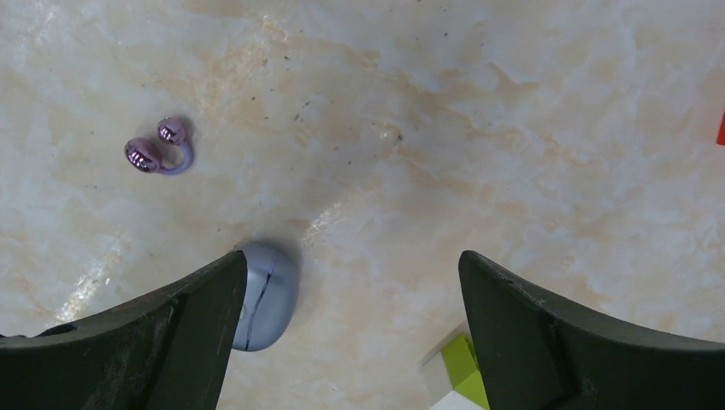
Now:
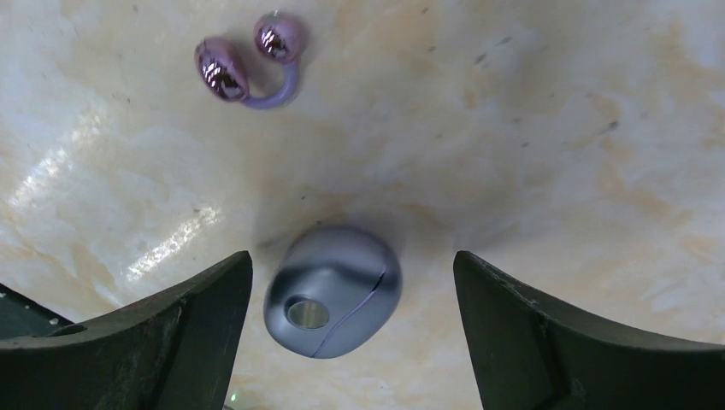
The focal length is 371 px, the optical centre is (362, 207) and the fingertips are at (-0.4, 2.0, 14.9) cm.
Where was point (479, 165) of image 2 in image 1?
[325, 182]
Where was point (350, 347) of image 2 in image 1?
[266, 344]
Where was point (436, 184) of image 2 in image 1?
[302, 201]
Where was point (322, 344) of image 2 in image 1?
[247, 344]
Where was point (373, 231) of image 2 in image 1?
[272, 243]
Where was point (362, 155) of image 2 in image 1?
[247, 192]
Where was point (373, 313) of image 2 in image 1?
[278, 306]
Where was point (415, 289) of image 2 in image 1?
[322, 286]
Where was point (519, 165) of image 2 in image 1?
[352, 177]
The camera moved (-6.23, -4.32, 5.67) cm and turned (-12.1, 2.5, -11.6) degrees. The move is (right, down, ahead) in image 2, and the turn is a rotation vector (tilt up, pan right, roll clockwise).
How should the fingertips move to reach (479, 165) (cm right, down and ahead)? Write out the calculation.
In image 1: (325, 182)
Lens distortion: small
Without the rotation = (325, 182) rotated by (12.1, -2.5, 11.6) degrees = (321, 92)
Disparity in x = 321 - 479 = -158 px
Pixels from centre = 321 - 362 = -41 px
Depth = (focal length × move right - pixels from centre × move ahead) / disparity = (371 × (-6.23) - (-41) × 5.67) / (-158) = (-2311.33 - (-232.47)) / (-158) = -2078.86 / (-158) = 13.2 cm
Right of the camera = (x - centre x) × depth / focal length = (479 - 362) × 13.2 / 371 = 4.2 cm
Down from the camera = (y - centre y) × depth / focal length = (165 - 207) × 13.2 / 371 = -1.5 cm
Offset = (right, down, depth) - fingertips = (4.2, -1.5, 13.2) - (-0.4, 2.0, 14.9) = (4.6, -3.5, -1.7) cm
Between the fingers? no
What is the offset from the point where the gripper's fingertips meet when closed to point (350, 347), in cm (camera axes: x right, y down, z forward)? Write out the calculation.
In image 1: (266, 344)
Lens distortion: small
Without the rotation = (266, 344) rotated by (12.1, -2.5, 11.6) degrees = (236, 239)
Disparity in x = 236 - 350 = -114 px
Pixels from centre = 236 - 362 = -126 px
Depth = (focal length × move right - pixels from centre × move ahead) / disparity = (371 × (-6.23) - (-126) × 5.67) / (-114) = (-2311.33 - (-714.42)) / (-114) = -1596.91 / (-114) = 14.0 cm
Right of the camera = (x - centre x) × depth / focal length = (350 - 362) × 14.0 / 371 = -0.5 cm
Down from the camera = (y - centre y) × depth / focal length = (347 - 207) × 14.0 / 371 = 5.3 cm
Offset = (right, down, depth) - fingertips = (-0.5, 5.3, 14.0) - (-0.4, 2.0, 14.9) = (-0.1, 3.3, -0.9) cm
Between the fingers? maybe
